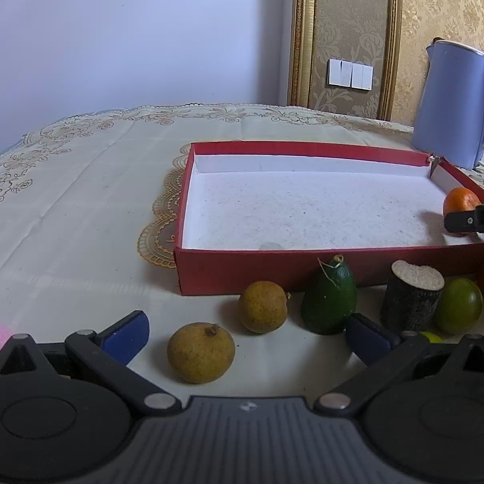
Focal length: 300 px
how wide the green avocado is?
2.8 cm
Which is further off, the green avocado or the blue kettle?
the blue kettle
Find the depth of the orange.
23.0 cm
